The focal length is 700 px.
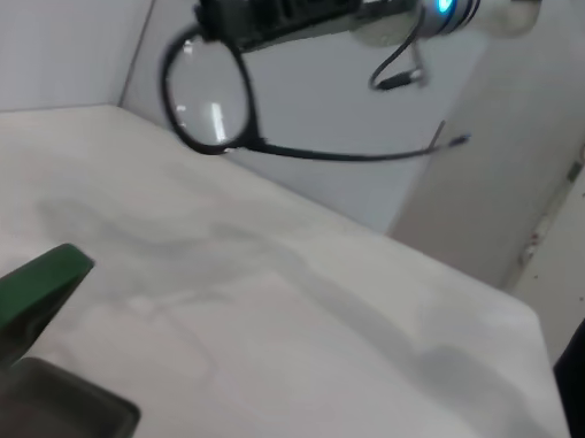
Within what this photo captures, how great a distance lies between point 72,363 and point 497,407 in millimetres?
329

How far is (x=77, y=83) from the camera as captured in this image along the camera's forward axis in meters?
0.801

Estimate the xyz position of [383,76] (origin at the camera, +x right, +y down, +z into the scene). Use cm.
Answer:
(10.6, -16.7, 82.8)

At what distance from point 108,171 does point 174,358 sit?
305mm

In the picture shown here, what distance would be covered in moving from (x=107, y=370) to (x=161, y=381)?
31 millimetres

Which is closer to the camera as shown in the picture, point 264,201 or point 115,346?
point 115,346

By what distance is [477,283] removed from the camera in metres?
0.830

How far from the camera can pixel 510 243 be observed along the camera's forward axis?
6.227 ft

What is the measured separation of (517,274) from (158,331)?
5.317 ft

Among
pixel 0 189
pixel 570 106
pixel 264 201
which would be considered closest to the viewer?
pixel 0 189

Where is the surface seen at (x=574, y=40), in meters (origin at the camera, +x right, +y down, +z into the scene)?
(0.665, -0.422, 1.705)

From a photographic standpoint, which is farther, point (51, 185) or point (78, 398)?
point (51, 185)

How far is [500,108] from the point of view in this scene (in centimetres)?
176.0

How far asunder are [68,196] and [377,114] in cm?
40.1

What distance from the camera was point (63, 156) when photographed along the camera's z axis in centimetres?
66.2

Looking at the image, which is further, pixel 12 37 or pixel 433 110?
pixel 433 110

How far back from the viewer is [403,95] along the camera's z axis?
82.8cm

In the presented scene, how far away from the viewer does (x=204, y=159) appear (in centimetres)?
85.3

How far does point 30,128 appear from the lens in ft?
2.281

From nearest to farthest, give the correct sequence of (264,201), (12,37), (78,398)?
(78,398) < (12,37) < (264,201)

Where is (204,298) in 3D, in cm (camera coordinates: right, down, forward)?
(-6.5, 5.8, 51.0)

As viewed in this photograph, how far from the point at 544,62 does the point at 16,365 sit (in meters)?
1.628

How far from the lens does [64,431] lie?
1.036 feet
